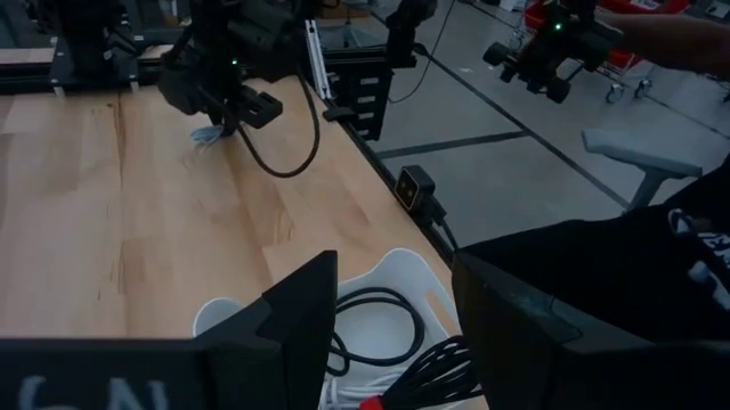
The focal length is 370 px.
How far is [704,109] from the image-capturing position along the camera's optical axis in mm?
3484

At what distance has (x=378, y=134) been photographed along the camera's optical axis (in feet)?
3.262

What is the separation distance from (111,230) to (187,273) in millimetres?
115

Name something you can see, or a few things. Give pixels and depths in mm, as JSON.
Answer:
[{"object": "pale scrap", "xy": [210, 134], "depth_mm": 564}]

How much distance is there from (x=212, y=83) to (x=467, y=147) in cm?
219.3

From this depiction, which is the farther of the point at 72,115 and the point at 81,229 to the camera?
the point at 72,115

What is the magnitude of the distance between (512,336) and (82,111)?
72.5cm

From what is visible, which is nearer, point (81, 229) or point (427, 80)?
point (81, 229)

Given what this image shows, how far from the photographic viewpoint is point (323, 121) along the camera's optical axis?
2.164ft

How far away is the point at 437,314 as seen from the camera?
0.378 m

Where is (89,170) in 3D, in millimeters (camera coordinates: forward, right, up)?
(486, -369, 51)

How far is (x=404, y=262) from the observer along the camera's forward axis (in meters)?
0.348

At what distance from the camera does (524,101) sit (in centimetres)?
318.4

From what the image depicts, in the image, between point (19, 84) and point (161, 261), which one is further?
point (19, 84)

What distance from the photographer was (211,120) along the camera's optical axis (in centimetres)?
55.9

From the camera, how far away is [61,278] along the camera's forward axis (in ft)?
1.195

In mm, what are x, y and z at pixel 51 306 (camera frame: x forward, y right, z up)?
(342, -296, -92)
